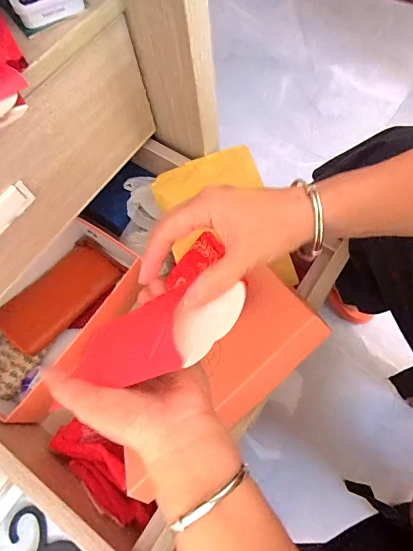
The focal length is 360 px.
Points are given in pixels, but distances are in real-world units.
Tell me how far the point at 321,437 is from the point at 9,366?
541 millimetres

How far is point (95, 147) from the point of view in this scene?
0.479 meters

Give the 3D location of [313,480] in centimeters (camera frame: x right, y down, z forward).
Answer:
(18.6, 35.4, 63.2)

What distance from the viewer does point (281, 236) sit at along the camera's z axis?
0.254 meters

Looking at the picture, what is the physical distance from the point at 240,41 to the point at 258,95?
0.178 metres

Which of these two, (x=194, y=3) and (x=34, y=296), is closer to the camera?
(x=194, y=3)

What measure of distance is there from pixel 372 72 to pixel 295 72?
0.202 metres

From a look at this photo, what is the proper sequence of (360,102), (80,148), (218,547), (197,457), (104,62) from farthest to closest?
(360,102), (80,148), (104,62), (197,457), (218,547)

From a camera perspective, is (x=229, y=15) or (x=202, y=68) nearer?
(x=202, y=68)

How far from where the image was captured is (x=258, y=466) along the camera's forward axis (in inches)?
25.59

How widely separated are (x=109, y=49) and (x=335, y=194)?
1.030 feet

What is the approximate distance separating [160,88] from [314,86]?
63.8cm

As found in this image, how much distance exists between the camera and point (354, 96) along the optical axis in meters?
0.923

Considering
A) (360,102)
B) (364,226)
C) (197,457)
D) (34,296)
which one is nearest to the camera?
(197,457)

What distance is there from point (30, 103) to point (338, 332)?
641 millimetres

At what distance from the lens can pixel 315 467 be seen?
0.641 m

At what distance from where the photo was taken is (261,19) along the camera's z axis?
101.7cm

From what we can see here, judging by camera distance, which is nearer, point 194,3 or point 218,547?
point 218,547

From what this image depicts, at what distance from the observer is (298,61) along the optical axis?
0.984 m

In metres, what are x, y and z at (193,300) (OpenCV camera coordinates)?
(-0.009, 0.018, 0.262)

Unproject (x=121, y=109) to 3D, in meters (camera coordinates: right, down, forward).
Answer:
(-0.112, -0.218, 0.476)

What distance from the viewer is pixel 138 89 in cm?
48.7

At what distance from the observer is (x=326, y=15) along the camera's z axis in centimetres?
105.6
